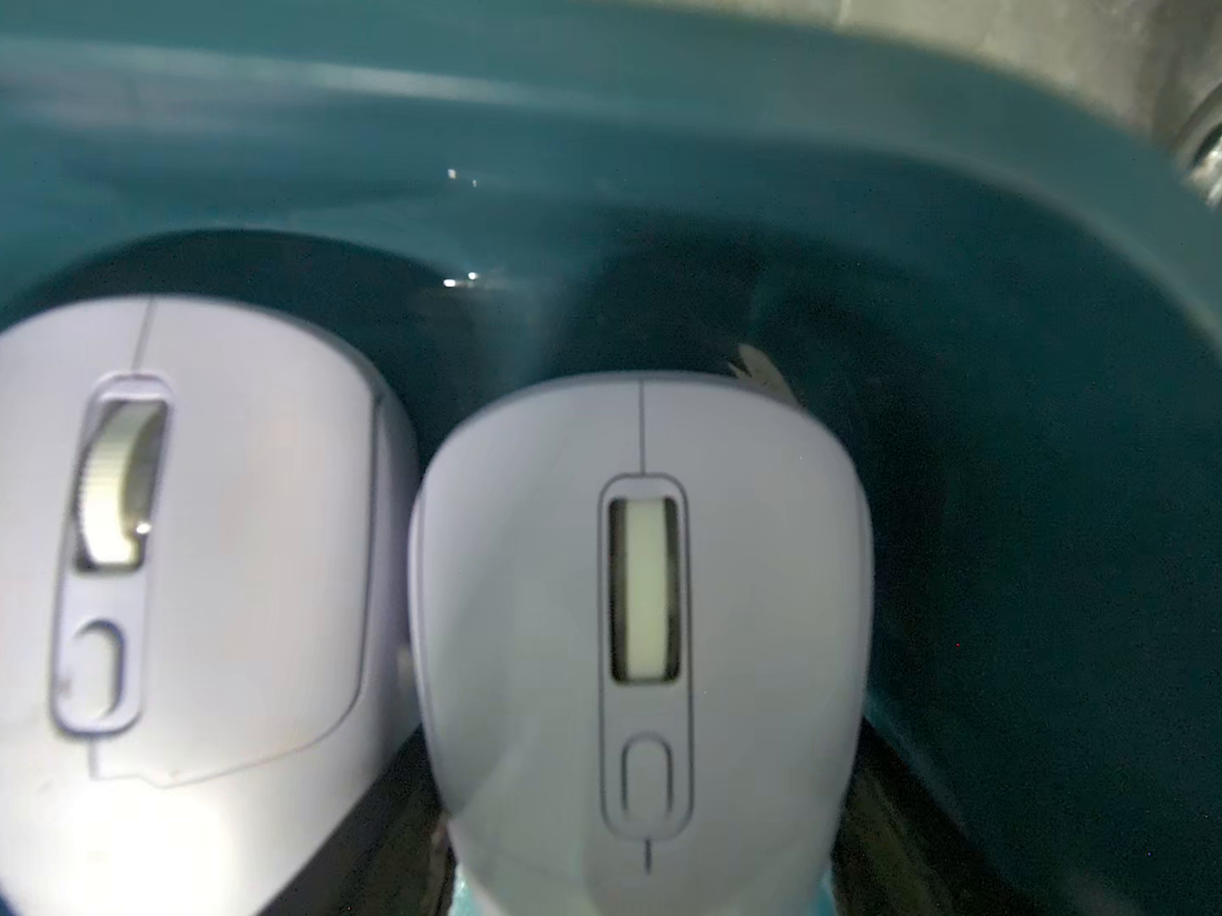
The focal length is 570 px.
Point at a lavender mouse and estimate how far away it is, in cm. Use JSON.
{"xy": [644, 608], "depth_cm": 6.8}
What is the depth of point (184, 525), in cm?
6.4
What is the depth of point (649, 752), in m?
0.07
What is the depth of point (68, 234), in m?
0.07
